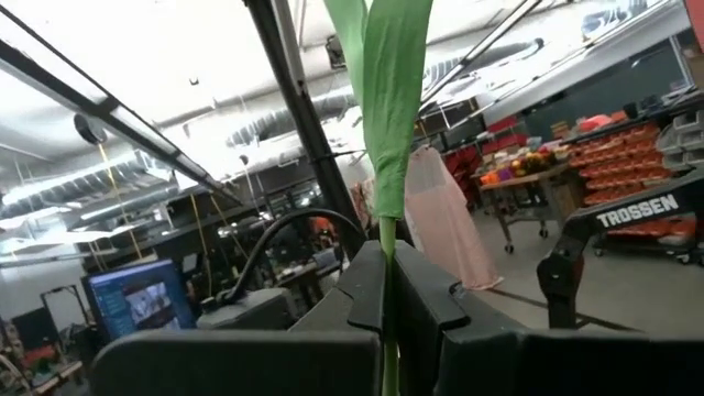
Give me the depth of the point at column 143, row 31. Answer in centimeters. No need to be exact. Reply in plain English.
Measured from the camera, the point at column 143, row 31 is 249 cm away.
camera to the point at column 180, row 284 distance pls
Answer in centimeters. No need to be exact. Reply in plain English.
From where the picture was taken, the point at column 180, row 284 is about 160 cm away.
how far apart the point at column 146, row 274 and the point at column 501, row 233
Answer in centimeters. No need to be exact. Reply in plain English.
Straight-line distance, the point at column 146, row 274 to the point at column 501, row 233: 475 cm.
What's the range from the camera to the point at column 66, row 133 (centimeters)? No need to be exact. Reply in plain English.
The point at column 66, row 133 sits 326 cm from the camera.
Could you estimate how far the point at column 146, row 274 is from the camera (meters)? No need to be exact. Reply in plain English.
Relative to the camera, the point at column 146, row 274 sits at a depth of 1.32 m.
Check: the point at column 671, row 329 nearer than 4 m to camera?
yes
